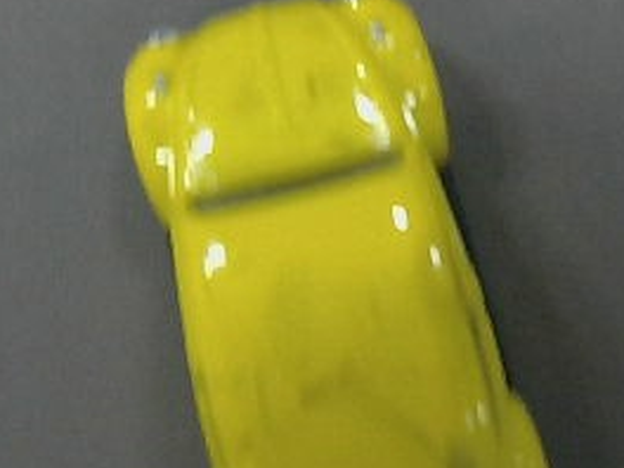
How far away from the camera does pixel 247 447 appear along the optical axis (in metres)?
0.145

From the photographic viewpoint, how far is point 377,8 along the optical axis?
0.162 metres

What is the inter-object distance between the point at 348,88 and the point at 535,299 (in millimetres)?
49

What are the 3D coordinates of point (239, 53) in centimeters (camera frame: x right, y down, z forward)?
(-1.0, -2.6, 15.7)

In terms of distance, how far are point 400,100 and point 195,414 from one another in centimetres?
6.1

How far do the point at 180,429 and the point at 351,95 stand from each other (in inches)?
2.43

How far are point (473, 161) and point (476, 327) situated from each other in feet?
0.138

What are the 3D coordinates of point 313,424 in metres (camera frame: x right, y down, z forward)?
(0.000, 0.024, 0.143)

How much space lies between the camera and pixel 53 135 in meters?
0.191

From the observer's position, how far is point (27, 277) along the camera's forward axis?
18.6 centimetres

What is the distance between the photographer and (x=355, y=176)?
15.0 centimetres

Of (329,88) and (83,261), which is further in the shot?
(83,261)

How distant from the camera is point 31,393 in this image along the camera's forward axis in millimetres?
182

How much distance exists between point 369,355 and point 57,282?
6.6cm

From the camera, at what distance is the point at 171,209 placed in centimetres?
15.6

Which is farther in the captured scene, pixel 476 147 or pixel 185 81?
pixel 476 147

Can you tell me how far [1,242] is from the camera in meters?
0.188

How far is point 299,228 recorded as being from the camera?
0.484 feet

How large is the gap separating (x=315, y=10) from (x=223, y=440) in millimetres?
62

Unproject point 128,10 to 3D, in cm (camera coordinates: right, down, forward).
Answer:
(-3.3, -4.0, 19.4)
